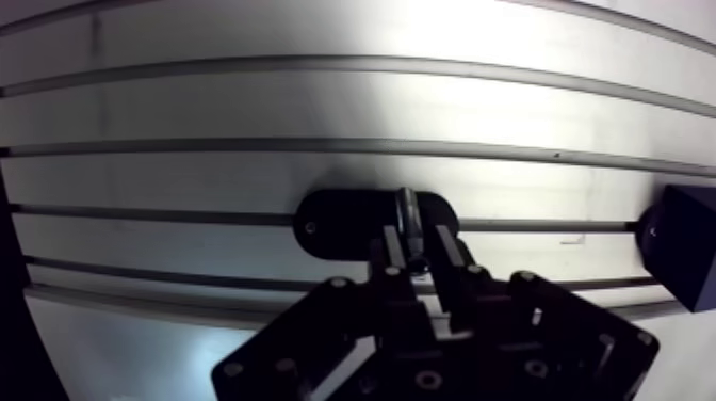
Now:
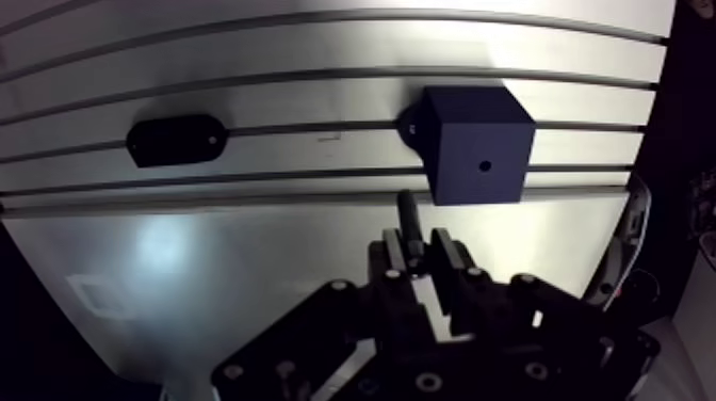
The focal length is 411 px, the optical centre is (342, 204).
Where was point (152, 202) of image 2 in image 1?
hidden
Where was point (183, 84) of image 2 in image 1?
[404, 145]
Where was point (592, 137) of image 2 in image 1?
out of view
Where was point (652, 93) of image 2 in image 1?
out of view
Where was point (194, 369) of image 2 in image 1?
out of view
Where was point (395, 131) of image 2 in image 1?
[633, 235]
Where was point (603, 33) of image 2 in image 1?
out of view
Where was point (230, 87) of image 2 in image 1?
[476, 160]
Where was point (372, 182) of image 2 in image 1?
[592, 298]
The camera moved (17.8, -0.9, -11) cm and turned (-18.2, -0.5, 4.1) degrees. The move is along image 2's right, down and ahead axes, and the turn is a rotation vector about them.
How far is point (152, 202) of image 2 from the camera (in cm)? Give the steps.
In image 1: hidden, so can't triangulate
Depth by eye ≈ 41.1 cm
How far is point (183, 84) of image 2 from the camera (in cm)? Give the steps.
In image 1: (404, 145)
Lens distortion: too large to triangulate
Depth by eye ≈ 33.8 cm
